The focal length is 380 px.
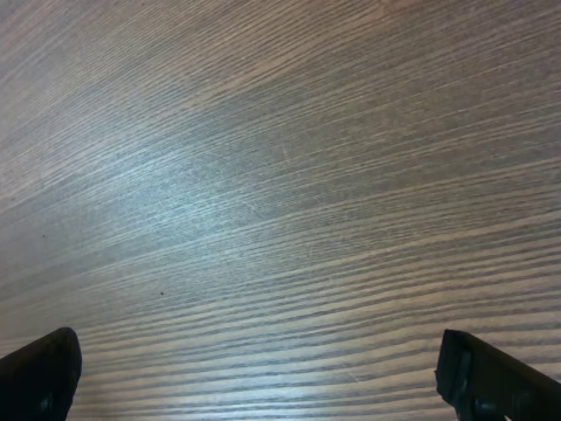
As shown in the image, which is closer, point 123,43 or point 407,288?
point 407,288

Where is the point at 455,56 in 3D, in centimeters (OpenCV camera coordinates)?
(9.0, -7.9, 19.8)

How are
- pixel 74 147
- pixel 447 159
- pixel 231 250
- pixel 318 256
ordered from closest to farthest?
pixel 447 159 → pixel 318 256 → pixel 231 250 → pixel 74 147

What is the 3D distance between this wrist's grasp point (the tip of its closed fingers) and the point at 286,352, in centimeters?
16.6

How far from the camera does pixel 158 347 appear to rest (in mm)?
289

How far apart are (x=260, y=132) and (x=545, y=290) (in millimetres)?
177

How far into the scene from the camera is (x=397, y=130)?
211 mm

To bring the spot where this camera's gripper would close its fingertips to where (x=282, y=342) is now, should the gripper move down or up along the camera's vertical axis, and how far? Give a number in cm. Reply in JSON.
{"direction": "down", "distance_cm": 5.2}

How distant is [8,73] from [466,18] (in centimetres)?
36.0

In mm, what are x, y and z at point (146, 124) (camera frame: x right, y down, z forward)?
(-98, -63, 273)

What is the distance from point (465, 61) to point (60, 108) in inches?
11.70

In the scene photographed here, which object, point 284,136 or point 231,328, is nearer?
point 284,136

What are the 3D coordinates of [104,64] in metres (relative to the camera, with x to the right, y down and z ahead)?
(-0.134, -0.111, 0.283)

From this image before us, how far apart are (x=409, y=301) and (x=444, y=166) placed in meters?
0.077

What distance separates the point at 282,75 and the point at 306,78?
1.6cm

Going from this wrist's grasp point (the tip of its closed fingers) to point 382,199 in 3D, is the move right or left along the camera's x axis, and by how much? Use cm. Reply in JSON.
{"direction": "right", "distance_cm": 6.2}

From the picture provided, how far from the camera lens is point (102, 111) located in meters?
0.287

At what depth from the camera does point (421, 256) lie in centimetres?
21.3

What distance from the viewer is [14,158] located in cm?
33.1

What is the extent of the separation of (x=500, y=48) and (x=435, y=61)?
30 millimetres

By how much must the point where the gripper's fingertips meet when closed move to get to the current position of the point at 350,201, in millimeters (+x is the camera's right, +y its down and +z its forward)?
(45, -40, 130)

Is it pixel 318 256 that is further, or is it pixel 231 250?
pixel 231 250

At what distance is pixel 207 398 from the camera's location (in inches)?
10.90

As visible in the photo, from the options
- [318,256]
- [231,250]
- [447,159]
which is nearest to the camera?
[447,159]

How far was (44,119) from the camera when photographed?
312 millimetres

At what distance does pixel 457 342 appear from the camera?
0.091 m

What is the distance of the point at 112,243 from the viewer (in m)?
0.297
